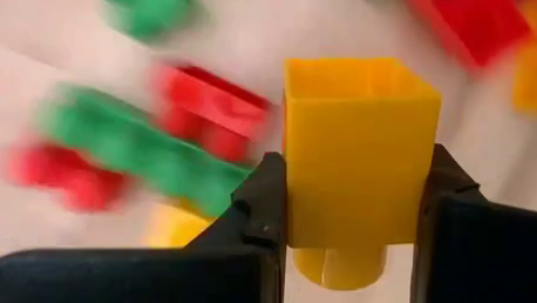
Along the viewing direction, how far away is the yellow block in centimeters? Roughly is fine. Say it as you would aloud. Eight centimetres
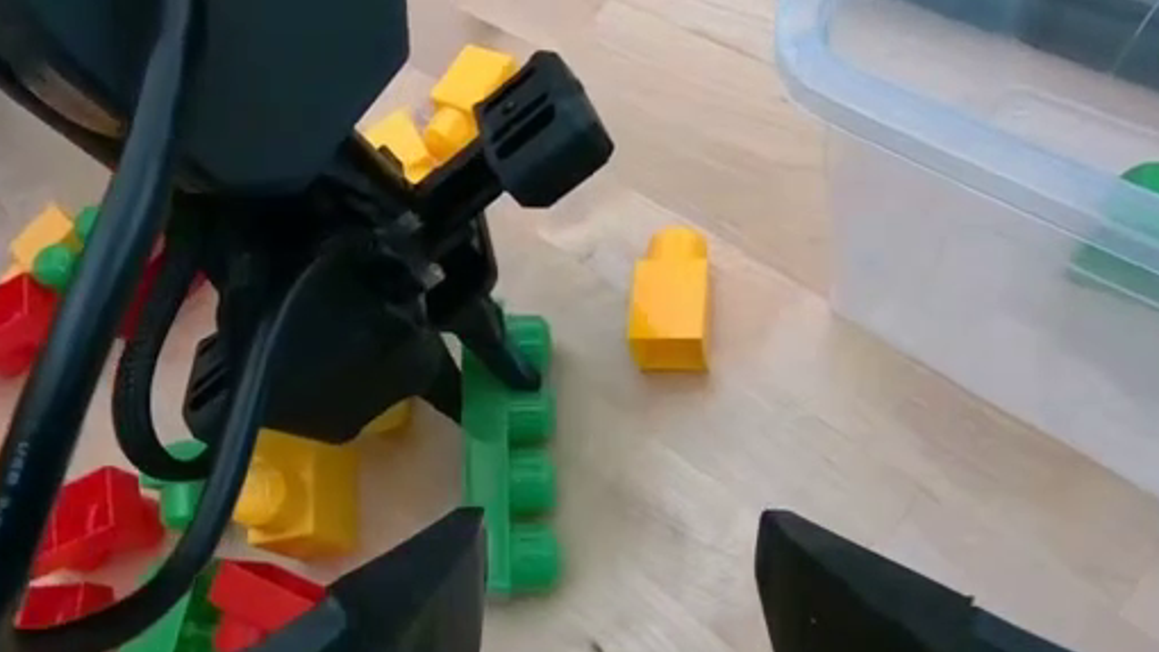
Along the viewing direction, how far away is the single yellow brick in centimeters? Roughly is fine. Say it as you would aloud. Thirty centimetres
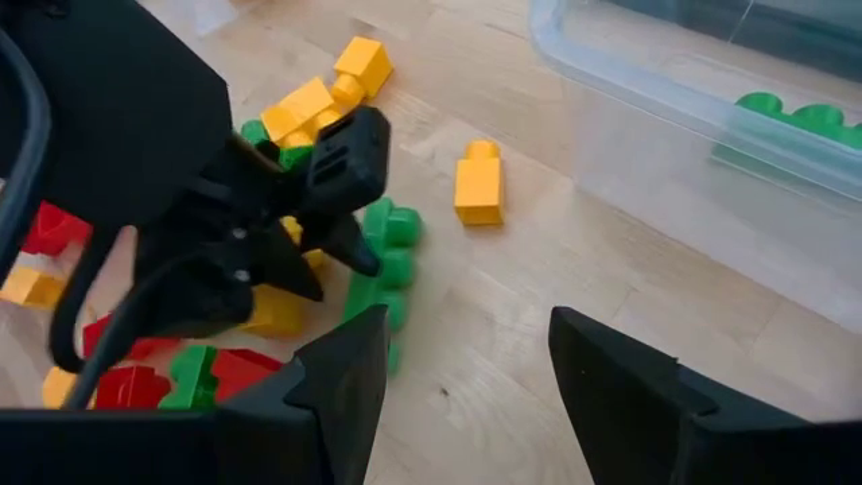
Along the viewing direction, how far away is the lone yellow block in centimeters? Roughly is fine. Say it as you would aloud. Thirty centimetres
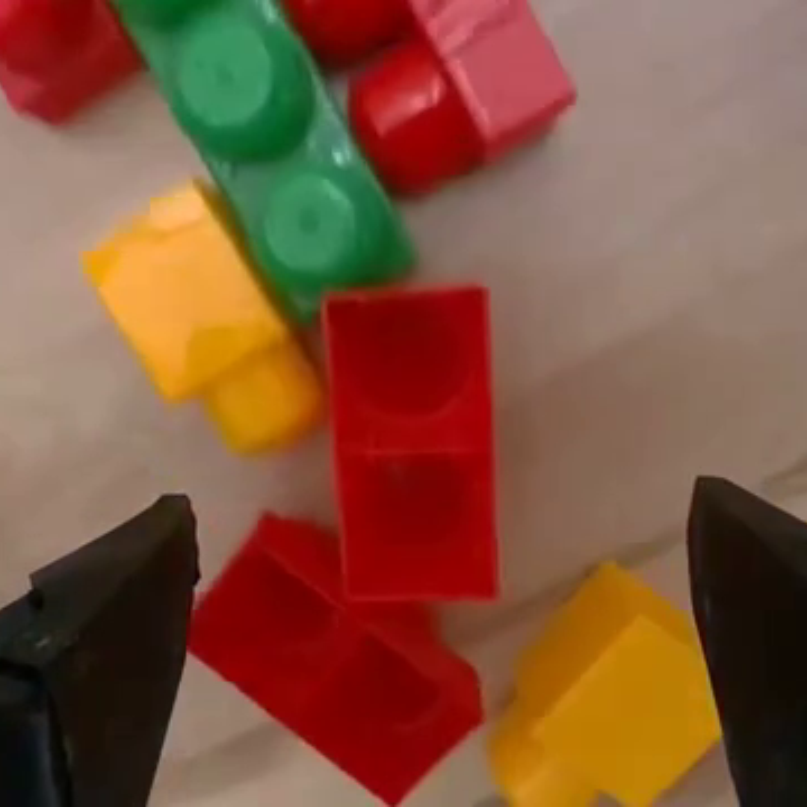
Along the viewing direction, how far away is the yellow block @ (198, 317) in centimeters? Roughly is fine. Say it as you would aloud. Fifteen centimetres
